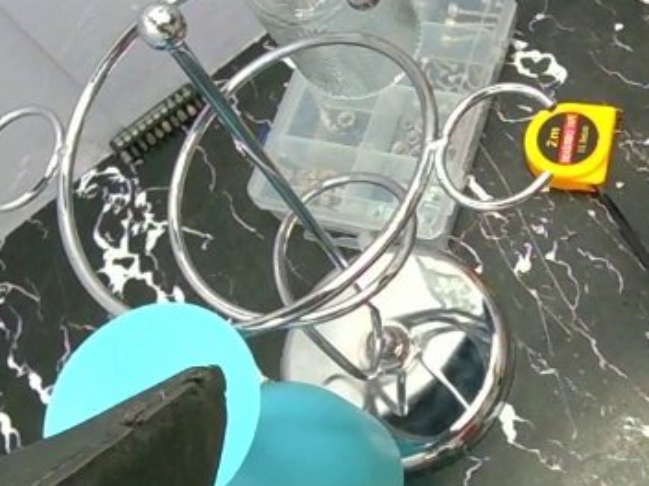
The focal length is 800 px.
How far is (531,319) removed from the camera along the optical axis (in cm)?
48.4

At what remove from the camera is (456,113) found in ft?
1.688

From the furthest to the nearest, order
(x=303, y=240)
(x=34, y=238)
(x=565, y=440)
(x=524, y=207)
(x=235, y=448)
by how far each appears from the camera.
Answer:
(x=34, y=238), (x=303, y=240), (x=524, y=207), (x=565, y=440), (x=235, y=448)

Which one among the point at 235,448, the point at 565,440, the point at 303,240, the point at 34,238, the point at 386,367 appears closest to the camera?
the point at 235,448

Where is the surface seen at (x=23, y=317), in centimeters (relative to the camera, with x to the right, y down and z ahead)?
(-21.2, 5.5, 61.7)

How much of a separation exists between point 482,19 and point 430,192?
0.416 ft

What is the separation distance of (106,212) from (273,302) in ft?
0.529

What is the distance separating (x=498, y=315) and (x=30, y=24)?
35.0 cm

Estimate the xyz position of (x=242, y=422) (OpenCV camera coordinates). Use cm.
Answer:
(-2.5, 5.7, 25.6)

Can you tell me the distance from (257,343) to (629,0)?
1.168ft

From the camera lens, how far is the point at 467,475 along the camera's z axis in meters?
0.460

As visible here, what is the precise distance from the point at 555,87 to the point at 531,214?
0.099m

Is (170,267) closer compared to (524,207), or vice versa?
(524,207)

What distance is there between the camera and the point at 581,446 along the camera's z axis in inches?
17.44

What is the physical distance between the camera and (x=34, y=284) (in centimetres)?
62.5

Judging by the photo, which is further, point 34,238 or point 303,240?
point 34,238

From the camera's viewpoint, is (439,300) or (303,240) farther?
(303,240)

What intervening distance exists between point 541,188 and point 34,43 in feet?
1.122

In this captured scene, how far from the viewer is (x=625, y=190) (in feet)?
1.631

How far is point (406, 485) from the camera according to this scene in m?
0.471

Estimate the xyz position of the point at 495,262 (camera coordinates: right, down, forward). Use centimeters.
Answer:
(11.1, 1.2, 50.9)

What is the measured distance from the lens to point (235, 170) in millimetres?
608

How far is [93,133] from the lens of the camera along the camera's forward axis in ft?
2.086
